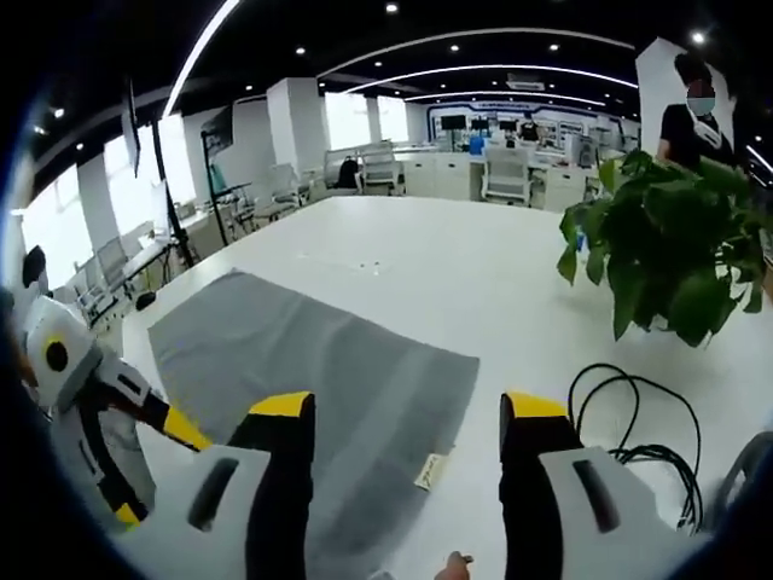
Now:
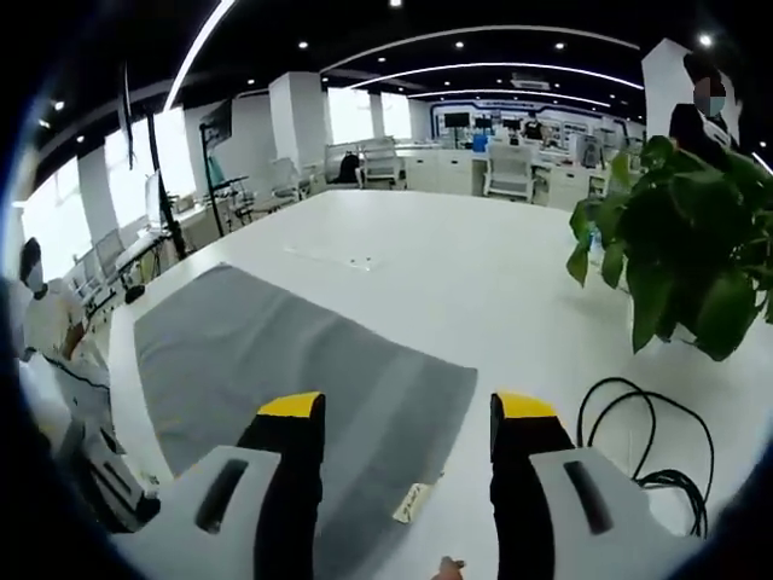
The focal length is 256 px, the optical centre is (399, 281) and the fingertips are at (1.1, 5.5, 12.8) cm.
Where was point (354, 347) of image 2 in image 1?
[370, 343]
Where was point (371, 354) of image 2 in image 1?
[385, 348]
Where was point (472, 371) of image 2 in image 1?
[475, 360]
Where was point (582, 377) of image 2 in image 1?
[571, 364]
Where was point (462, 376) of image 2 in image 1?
[466, 365]
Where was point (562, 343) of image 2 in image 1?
[553, 336]
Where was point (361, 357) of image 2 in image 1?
[377, 351]
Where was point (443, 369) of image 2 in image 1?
[450, 358]
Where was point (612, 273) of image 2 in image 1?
[596, 272]
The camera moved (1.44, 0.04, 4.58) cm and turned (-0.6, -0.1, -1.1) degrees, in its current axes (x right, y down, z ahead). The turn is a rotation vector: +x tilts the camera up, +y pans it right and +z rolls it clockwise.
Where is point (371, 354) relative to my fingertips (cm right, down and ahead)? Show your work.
Same point in image 1: (385, 348)
Lens distortion: too large to triangulate
Estimated depth ≈ 30.5 cm
Right of the camera ≈ -3.5 cm
Down from the camera ≈ 9.0 cm
Offset = (right, down, depth) - fingertips = (-3.5, 9.0, 30.5) - (1.1, 5.5, 12.8) = (-4.6, 3.5, 17.7) cm
Between the fingers? no
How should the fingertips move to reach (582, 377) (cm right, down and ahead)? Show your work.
Same point in image 1: (571, 364)
Lens distortion: too large to triangulate
Estimated depth ≈ 23.0 cm
Right of the camera ≈ 21.7 cm
Down from the camera ≈ 11.5 cm
Offset = (right, down, depth) - fingertips = (21.7, 11.5, 23.0) - (1.1, 5.5, 12.8) = (20.6, 6.0, 10.2) cm
Between the fingers? no
